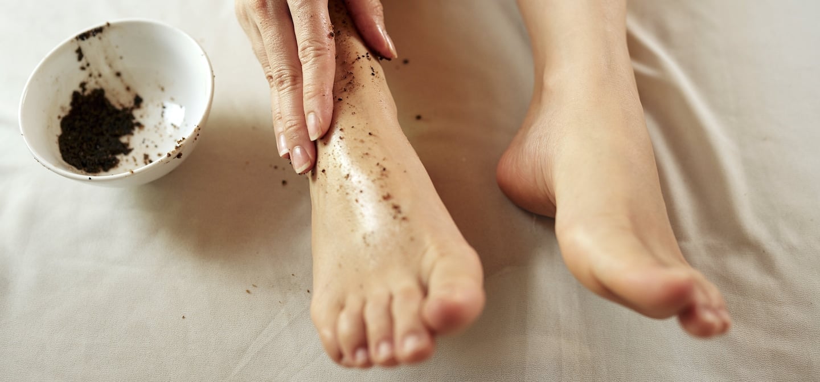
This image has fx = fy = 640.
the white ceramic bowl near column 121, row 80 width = 12 cm
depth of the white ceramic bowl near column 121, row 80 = 41 cm
